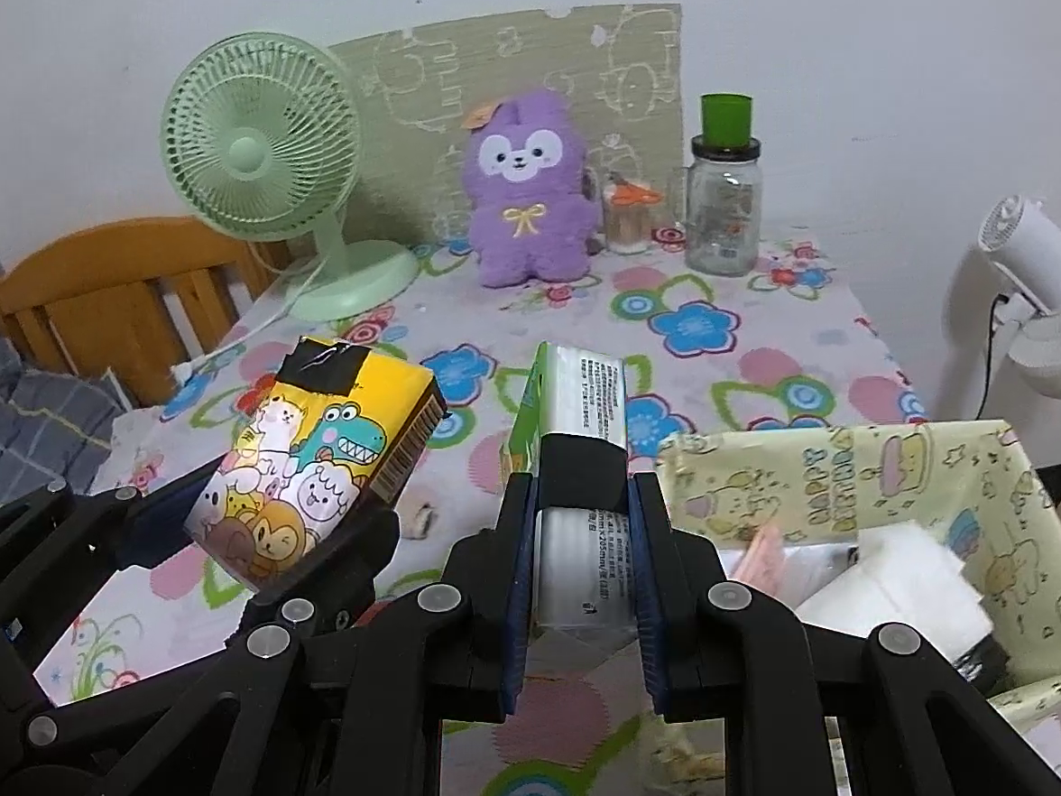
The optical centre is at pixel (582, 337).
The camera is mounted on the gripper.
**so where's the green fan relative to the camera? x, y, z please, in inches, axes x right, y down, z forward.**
(-11.2, -8.2, 15.9)

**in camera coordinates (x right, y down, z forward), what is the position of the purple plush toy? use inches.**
(-2.0, -5.2, 22.0)

